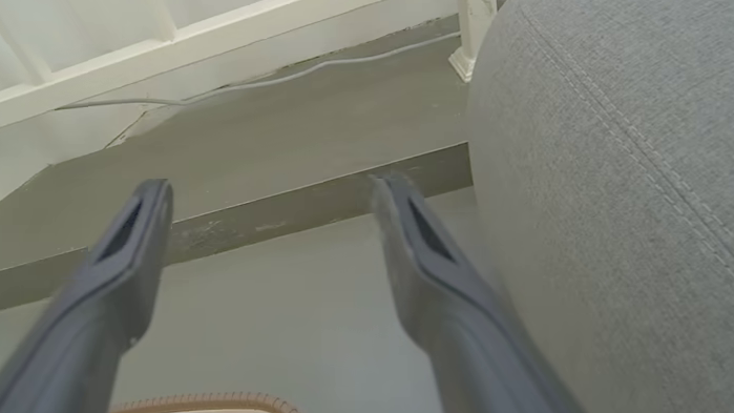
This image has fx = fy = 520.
Operator: Which of the two, point x=288, y=275 or point x=265, y=90, is further from the camera?
Robot: The more distant is point x=265, y=90.
Operator: What's the z-distance of point x=645, y=20 from the camera? A rough figure will do.
Robot: About 29 centimeters.
Operator: I want to know how far point x=514, y=162 is from the camera. A rough figure will do.
Robot: Roughly 35 centimeters.
Operator: Can you tell how far point x=363, y=332 is from the camera? A rough figure will do.
Robot: It's about 57 centimeters away.
